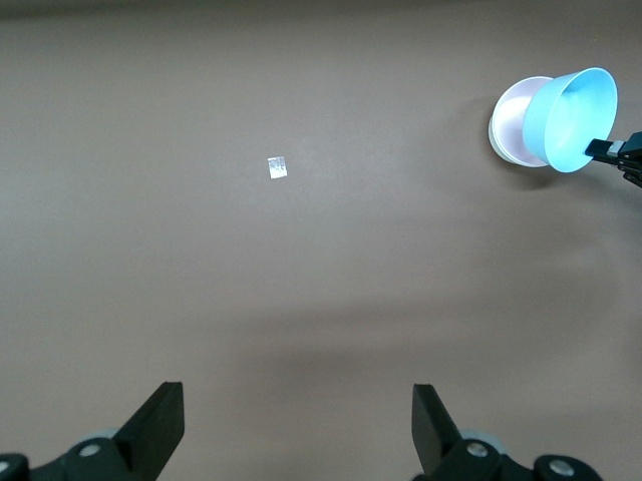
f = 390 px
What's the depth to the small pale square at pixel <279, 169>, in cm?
About 57.6 cm

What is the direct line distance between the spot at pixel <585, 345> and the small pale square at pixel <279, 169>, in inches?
About 20.7 in

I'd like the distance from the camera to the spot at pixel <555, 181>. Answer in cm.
About 56.4 cm

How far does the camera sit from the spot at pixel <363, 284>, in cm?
About 58.2 cm

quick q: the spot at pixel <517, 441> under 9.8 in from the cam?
No

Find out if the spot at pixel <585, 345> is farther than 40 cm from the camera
Yes

